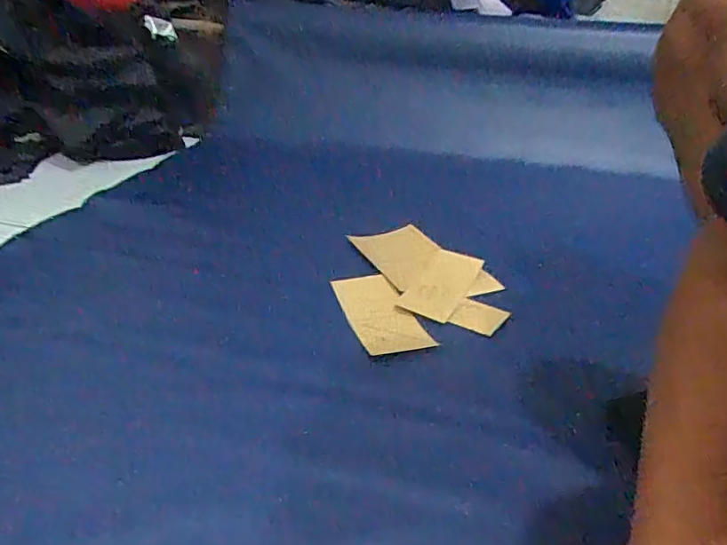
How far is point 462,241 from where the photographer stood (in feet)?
2.60

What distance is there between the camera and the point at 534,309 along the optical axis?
2.382 ft

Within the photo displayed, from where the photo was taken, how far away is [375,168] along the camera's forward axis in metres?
0.63

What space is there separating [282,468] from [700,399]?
34.2 centimetres

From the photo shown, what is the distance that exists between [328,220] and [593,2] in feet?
1.32

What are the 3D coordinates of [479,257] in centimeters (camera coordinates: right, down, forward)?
(16.7, -2.1, 80.2)

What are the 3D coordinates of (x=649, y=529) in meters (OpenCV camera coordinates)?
(0.158, 0.143, 0.308)

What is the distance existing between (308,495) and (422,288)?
13.65 inches

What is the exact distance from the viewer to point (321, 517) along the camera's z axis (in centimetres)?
47.1

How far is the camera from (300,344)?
0.62 meters

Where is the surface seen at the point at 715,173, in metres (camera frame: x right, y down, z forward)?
(0.177, -0.050, 0.279)

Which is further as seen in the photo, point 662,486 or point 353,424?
point 353,424

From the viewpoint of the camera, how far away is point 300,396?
571 millimetres

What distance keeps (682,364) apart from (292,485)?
0.33 metres

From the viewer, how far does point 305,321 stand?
2.155 ft

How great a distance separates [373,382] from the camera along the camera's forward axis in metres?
0.60

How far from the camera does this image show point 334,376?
59.4 centimetres

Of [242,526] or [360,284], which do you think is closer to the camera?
[242,526]

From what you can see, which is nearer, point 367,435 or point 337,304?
point 367,435

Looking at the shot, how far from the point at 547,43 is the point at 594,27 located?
1.73 inches

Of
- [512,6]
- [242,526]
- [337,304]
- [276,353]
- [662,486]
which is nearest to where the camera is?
[662,486]

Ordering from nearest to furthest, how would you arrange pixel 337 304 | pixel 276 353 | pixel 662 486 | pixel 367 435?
pixel 662 486, pixel 367 435, pixel 276 353, pixel 337 304

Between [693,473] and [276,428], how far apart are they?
353 millimetres
